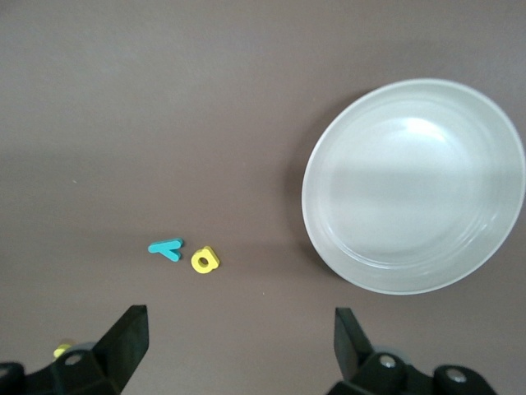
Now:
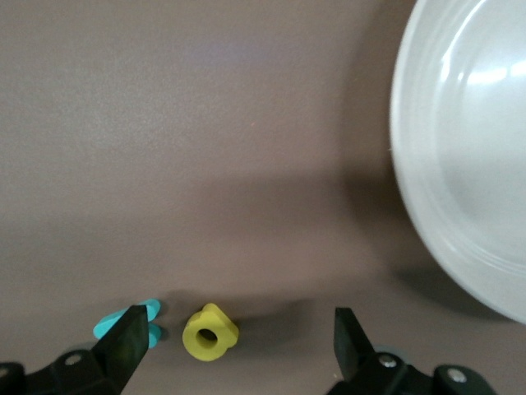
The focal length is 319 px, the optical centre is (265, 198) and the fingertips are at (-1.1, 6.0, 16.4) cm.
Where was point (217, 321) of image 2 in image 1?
[209, 254]
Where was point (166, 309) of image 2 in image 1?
[185, 244]
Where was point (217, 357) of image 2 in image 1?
[207, 272]
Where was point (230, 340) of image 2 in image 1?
[215, 264]
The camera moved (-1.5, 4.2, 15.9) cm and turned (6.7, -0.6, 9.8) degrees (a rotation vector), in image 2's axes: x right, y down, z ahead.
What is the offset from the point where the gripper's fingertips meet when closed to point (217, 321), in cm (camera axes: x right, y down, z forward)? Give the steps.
Match in image 1: (209, 254)
Lens distortion: small
With the camera's turn undone = (209, 254) rotated by (-6.7, 0.6, -9.8) degrees = (225, 302)
Parallax in y = 302 - 321 = -19 px
Pixels from centre = 302 - 198 = 104 px
Depth = (focal length * move down - pixels from centre * move ahead) / parallax = (319 * 4.2 - 104 * 15.9) / (-19) = (1339.8 - 1653.6) / (-19) = -313.8 / (-19) = 16.5 cm
Right of the camera = (x - centre x) * depth / focal length = (217 - 265) * 16.5 / 319 = -2.5 cm
Down from the camera = (y - centre y) * depth / focal length = (321 - 198) * 16.5 / 319 = 6.4 cm
Offset = (right, down, depth) - fingertips = (-2.5, 6.4, 16.5) - (-1.1, 6.0, 16.4) = (-1.4, 0.4, 0.1) cm
Would closing now pinch that exact spot? yes
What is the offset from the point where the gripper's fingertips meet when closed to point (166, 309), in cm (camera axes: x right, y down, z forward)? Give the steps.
Match in image 1: (185, 244)
Lens distortion: small
With the camera's turn undone = (185, 244) rotated by (-6.7, 0.6, -9.8) degrees = (199, 296)
Parallax in x = 199 - 166 = 33 px
Pixels from centre = 199 - 265 = -66 px
Depth = (focal length * move right - pixels from centre * move ahead) / parallax = (319 * (-1.5) - (-66) * 15.9) / 33 = (-478.5 - (-1049.4)) / 33 = 570.9 / 33 = 17.3 cm
Right of the camera = (x - centre x) * depth / focal length = (166 - 265) * 17.3 / 319 = -5.4 cm
Down from the camera = (y - centre y) * depth / focal length = (309 - 198) * 17.3 / 319 = 6.0 cm
Offset = (right, down, depth) - fingertips = (-5.4, 6.0, 17.3) - (-1.1, 6.0, 16.4) = (-4.3, 0.0, 0.9) cm
Would closing now pinch that exact spot? maybe
